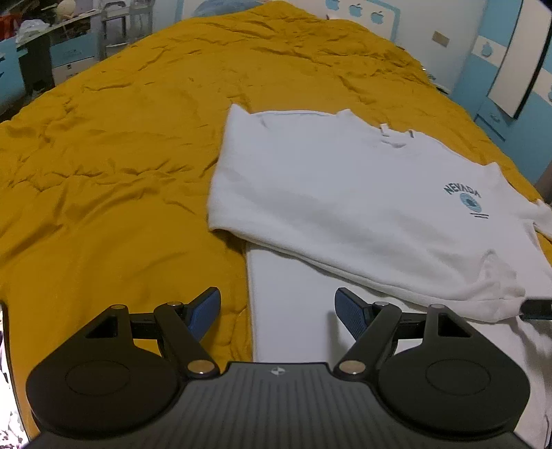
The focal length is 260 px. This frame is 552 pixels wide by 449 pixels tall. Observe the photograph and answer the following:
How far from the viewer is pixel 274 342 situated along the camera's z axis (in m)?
0.152

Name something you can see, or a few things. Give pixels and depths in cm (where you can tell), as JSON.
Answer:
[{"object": "white T-shirt", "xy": [345, 193]}, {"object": "mustard bedspread", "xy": [114, 155], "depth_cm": 26.7}, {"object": "cabinet", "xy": [510, 69]}]

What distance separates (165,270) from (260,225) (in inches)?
3.32

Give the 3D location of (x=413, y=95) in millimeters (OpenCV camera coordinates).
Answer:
(481, -474, 707)

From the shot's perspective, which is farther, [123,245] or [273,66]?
[273,66]

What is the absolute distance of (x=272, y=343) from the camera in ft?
0.495

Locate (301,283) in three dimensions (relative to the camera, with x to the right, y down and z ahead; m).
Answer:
(0.020, 0.039, 0.189)

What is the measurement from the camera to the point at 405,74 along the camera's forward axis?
106.4 cm

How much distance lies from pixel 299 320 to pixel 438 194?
0.302 m

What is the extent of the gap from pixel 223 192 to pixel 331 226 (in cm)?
9.7

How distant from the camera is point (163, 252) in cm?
19.3

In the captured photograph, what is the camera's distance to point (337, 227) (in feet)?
0.700

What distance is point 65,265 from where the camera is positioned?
0.161 meters

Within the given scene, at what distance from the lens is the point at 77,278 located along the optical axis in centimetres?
15.6

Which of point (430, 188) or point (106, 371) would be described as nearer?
point (106, 371)

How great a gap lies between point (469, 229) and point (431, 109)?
57.3cm

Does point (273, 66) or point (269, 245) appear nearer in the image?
point (269, 245)

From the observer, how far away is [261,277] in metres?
0.186
